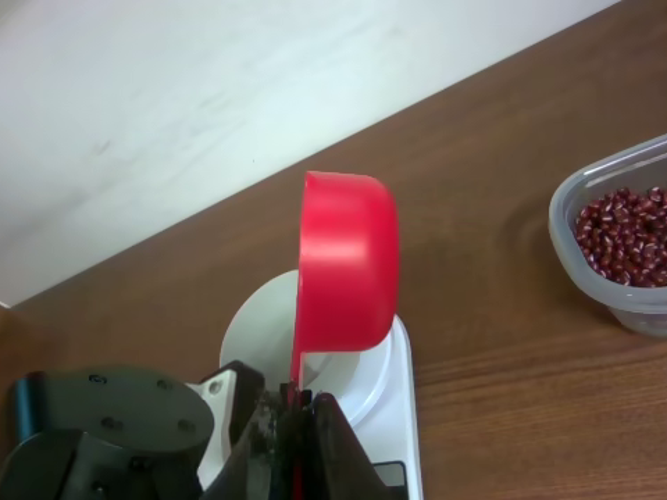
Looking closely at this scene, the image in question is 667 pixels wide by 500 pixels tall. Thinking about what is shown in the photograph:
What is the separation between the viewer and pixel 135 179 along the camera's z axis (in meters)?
0.711

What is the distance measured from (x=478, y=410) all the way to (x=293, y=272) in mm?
177

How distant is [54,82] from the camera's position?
59.7 cm

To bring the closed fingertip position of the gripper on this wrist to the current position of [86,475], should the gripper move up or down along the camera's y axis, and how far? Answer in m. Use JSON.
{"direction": "down", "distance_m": 0.034}

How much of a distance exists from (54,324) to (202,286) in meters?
0.371

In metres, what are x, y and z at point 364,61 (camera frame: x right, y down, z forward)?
(0.039, -0.243, 0.583)

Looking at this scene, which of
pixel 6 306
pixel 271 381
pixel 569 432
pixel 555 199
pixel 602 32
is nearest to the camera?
pixel 569 432

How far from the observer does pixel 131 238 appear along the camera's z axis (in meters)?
0.801

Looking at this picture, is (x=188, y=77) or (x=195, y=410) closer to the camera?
(x=195, y=410)

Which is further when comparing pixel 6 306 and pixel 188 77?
pixel 6 306

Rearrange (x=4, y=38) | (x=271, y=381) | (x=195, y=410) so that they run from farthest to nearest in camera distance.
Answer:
1. (x=4, y=38)
2. (x=271, y=381)
3. (x=195, y=410)

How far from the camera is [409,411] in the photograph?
1.078 ft

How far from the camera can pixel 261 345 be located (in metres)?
0.395

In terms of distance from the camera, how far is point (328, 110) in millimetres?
630

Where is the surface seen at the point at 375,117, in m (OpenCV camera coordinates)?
(0.058, -0.186, 0.638)

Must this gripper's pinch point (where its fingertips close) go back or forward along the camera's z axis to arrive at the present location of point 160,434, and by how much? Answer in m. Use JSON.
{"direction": "forward", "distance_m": 0.053}

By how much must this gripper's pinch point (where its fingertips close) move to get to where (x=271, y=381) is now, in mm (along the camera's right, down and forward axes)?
(-47, 76, 284)

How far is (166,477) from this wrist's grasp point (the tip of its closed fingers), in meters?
0.075

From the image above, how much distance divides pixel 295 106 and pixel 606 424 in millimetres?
510

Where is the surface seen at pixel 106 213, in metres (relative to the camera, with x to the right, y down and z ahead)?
(-0.397, -0.064, 0.761)

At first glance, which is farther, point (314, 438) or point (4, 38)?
point (4, 38)

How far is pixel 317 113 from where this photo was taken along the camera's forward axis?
0.633m

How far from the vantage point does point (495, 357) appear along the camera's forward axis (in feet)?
1.133

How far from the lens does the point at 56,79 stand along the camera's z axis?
1.949 feet

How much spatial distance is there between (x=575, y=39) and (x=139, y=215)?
0.686m

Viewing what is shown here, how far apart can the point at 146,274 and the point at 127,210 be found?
5.05 inches

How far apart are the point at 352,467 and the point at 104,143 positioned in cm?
72.4
